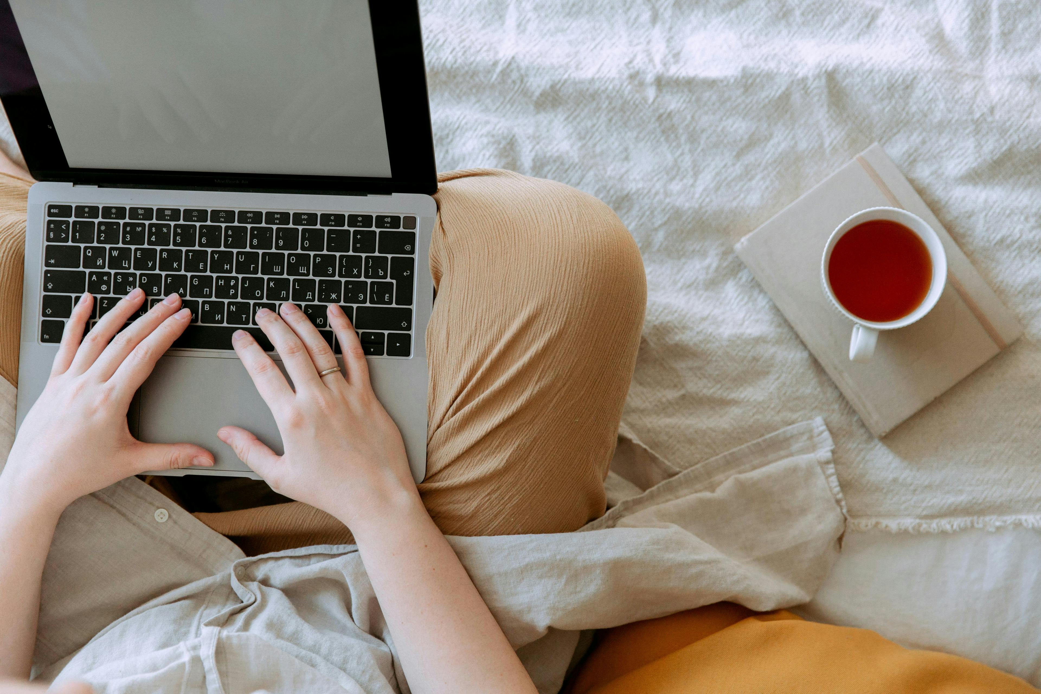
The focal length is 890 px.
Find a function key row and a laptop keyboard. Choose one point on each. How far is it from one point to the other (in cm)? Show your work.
Function key row: at (228, 217), depth ≈ 63.8 cm
Laptop keyboard: at (236, 269), depth ≈ 63.8 cm
Offset in the image plane ≈ 3.8 cm
Depth offset = 63.8 - 63.8 = 0.0 cm
Total distance = sqrt(offset in the image plane^2 + depth offset^2) = sqrt(3.8^2 + 0.0^2) = 3.8 cm
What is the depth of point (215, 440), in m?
0.64
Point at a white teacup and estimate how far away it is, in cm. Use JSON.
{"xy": [924, 307], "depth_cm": 71.5}
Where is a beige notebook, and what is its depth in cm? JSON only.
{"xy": [899, 349], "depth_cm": 78.2}
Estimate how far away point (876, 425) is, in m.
0.78
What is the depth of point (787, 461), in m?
0.78
